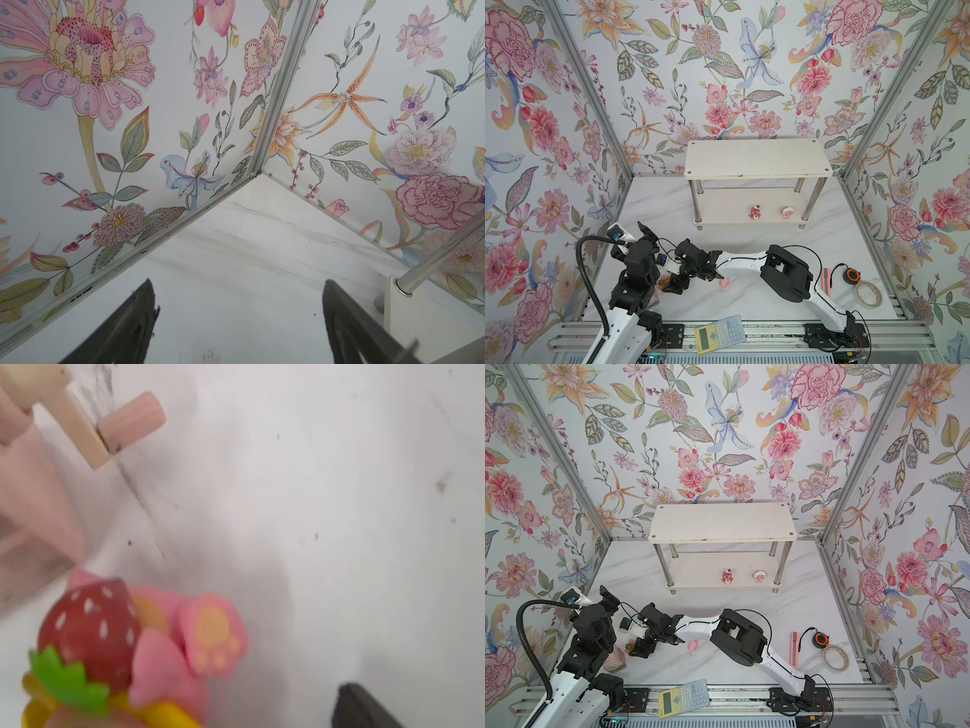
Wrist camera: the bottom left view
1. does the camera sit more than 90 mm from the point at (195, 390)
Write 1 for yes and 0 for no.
1
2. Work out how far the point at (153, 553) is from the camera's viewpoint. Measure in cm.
13.3 cm
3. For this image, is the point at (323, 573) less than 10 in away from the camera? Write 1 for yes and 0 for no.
1
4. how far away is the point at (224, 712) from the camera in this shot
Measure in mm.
123 mm
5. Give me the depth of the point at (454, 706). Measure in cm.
12.3 cm
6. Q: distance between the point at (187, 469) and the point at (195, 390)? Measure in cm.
2.8 cm
